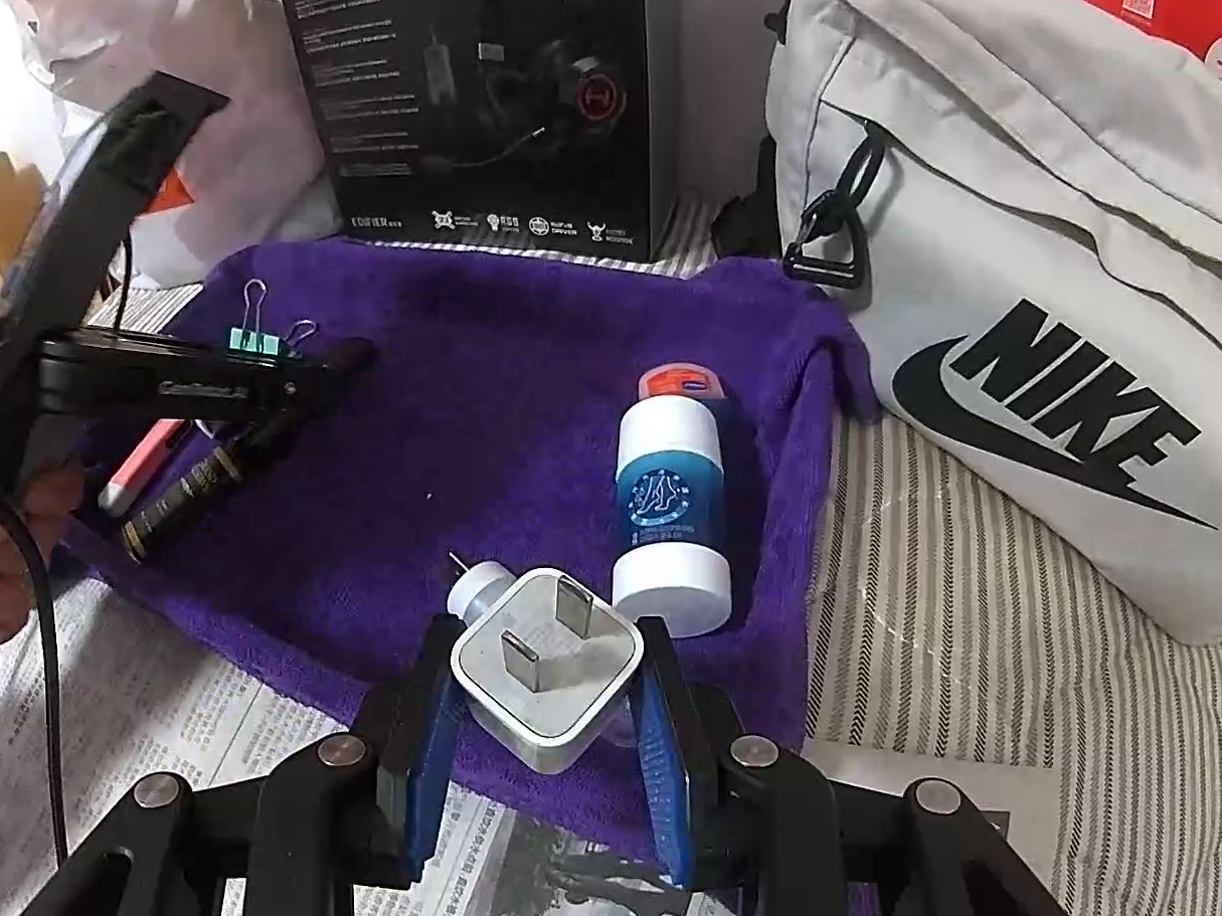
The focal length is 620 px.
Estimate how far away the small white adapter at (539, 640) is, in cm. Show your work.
True size ≈ 3.0 cm
Edges: (480, 724), (580, 585)
Size in pixels = sqrt((580 - 480)^2 + (724 - 585)^2) = 171 px
Depth = focal length * true size / size in pixels = 620 * 3.0 / 171 = 10.9 cm
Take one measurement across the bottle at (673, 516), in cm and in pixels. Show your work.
True size ≈ 3.2 cm
Edges: (617, 516), (723, 516)
Size in pixels = 723 - 617 = 106 px
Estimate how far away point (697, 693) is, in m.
0.094
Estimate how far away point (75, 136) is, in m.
0.299
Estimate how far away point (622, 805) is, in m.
0.130
